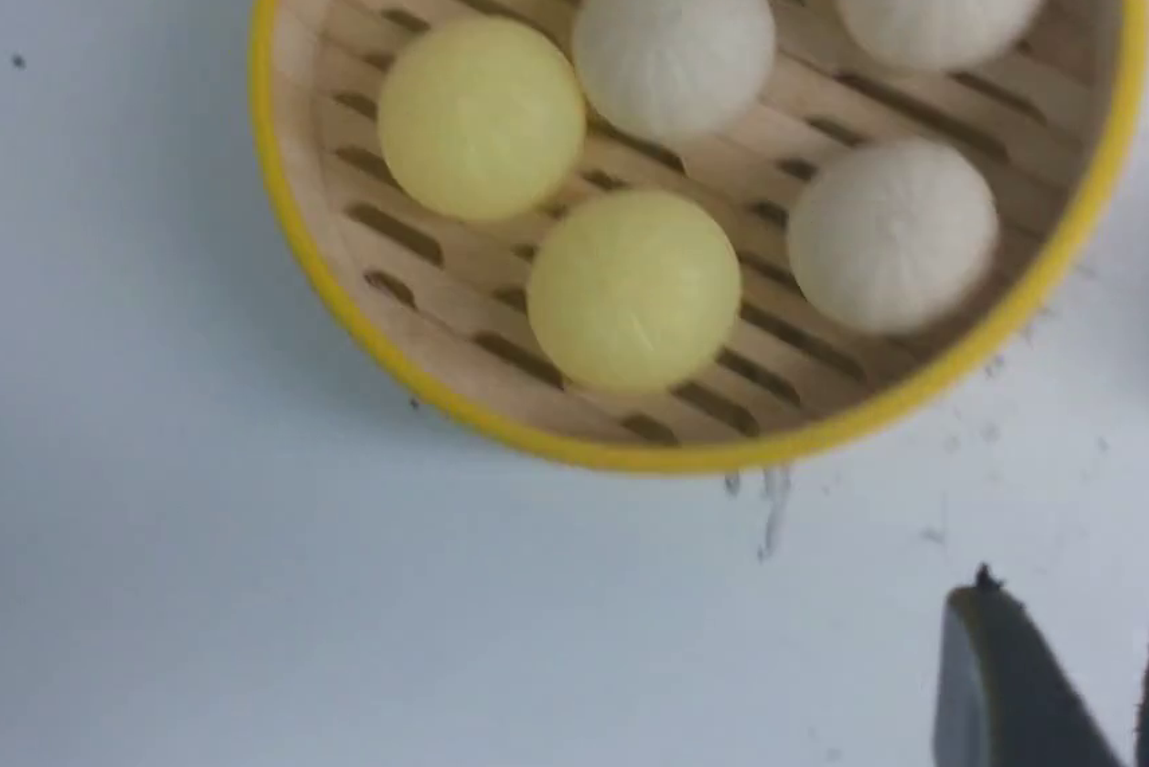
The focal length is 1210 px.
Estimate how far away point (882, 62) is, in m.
0.31
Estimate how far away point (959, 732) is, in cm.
9.3
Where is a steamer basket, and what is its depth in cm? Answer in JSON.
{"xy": [416, 276], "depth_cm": 34.5}
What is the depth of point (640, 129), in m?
0.32
